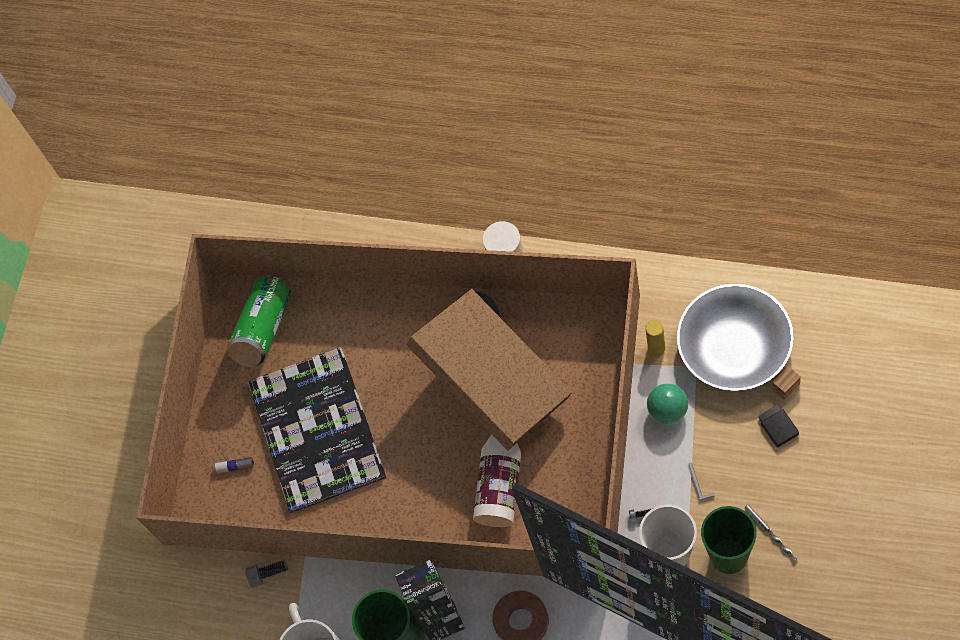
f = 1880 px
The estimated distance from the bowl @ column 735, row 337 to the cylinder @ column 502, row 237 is 0.34 m.
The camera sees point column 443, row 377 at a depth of 2.41 m.
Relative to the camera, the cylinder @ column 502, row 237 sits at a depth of 2.56 m.
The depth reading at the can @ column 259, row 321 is 2.51 m.
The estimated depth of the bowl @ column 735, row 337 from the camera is 2.50 m.
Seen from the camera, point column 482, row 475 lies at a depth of 2.42 m.
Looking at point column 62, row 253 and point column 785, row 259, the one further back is point column 785, row 259.
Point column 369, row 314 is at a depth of 2.58 m.
